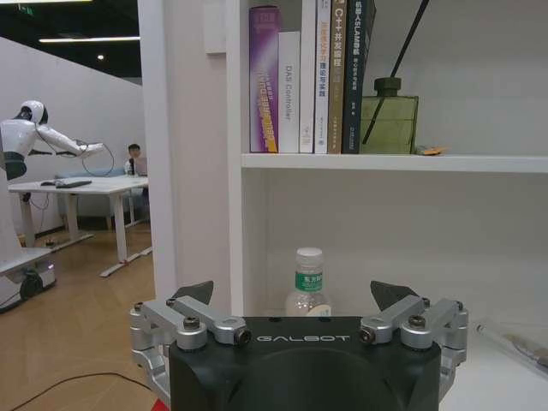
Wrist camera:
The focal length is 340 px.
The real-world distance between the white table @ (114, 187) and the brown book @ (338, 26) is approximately 302 centimeters.
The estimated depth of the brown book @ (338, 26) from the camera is 45 centimeters.
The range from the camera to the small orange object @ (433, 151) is 45 centimeters.
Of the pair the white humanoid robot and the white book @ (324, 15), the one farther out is the white humanoid robot.
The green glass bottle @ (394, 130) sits 53 centimeters from the camera.
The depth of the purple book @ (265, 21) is 47 centimeters.
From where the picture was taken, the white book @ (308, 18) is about 45 centimeters away.
